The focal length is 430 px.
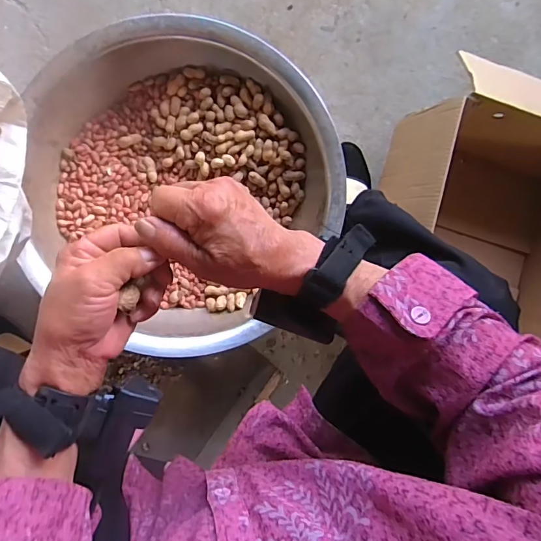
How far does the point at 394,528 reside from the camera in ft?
0.854

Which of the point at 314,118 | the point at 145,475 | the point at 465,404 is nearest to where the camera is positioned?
the point at 465,404

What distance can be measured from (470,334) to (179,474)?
0.299 metres

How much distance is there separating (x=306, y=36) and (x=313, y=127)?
8.71 inches

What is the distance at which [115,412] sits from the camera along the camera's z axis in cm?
29.8

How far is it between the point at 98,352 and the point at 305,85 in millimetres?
458

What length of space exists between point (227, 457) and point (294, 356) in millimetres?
291

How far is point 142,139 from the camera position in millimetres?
630

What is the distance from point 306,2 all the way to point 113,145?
0.402 m

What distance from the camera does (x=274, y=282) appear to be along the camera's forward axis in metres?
0.299

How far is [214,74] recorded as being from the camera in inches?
24.10

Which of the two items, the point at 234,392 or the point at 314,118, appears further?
the point at 234,392

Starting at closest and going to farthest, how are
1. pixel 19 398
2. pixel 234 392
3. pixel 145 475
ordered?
pixel 19 398 < pixel 145 475 < pixel 234 392

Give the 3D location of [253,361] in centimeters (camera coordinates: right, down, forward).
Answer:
(-2.8, 14.3, 68.4)

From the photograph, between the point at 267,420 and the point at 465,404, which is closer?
the point at 465,404

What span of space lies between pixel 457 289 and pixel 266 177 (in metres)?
0.390

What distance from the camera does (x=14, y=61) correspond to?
61.8 cm

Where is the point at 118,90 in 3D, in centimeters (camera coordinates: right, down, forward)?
(-22.3, -26.3, 60.6)

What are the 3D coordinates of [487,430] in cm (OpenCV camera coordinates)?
(13.6, 10.0, 28.4)

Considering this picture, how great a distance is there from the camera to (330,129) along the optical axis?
58.4 cm

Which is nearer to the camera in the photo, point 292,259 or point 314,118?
point 292,259

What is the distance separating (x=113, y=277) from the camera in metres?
0.272

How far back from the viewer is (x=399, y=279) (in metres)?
0.306
